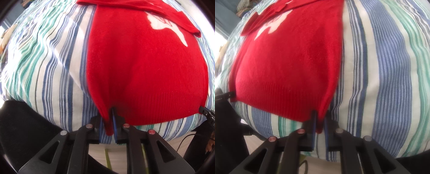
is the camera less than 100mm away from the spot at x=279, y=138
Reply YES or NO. YES
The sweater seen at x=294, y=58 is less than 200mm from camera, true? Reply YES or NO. YES
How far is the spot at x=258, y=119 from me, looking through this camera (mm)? 128mm
